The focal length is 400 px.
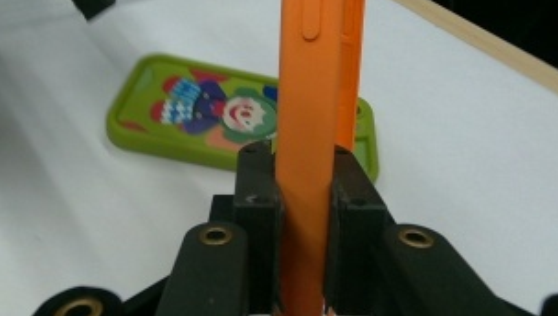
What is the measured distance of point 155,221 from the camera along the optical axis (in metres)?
0.188

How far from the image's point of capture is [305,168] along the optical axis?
0.075 meters

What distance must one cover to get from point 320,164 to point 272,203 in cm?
1.2

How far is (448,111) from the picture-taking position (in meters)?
0.294

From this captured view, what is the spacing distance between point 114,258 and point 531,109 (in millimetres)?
313

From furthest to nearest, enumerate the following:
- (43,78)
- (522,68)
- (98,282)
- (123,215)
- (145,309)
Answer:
(522,68)
(43,78)
(123,215)
(98,282)
(145,309)

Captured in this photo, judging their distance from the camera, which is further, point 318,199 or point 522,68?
point 522,68

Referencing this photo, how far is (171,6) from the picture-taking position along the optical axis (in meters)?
0.318

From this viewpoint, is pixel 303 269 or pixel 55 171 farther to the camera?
pixel 55 171

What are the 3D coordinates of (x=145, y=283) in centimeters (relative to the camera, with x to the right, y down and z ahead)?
(-5.7, 5.3, 16.8)

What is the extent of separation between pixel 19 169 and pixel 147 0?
186mm

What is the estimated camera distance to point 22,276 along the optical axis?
0.159m

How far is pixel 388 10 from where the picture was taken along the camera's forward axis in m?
0.387

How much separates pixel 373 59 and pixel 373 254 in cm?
27.3

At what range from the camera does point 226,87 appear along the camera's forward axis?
0.803 feet

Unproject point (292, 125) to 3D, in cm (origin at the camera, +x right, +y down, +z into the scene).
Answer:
(0.2, -0.6, 7.2)

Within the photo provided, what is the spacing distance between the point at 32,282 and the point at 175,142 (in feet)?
0.295

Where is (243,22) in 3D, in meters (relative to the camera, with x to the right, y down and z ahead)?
(-0.030, -0.111, 0.322)

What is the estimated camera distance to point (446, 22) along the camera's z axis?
0.443m

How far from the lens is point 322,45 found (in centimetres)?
6.8

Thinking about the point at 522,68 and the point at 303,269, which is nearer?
the point at 303,269

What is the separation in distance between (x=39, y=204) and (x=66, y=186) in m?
0.015

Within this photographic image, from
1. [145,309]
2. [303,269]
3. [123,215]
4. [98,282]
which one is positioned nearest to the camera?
[145,309]
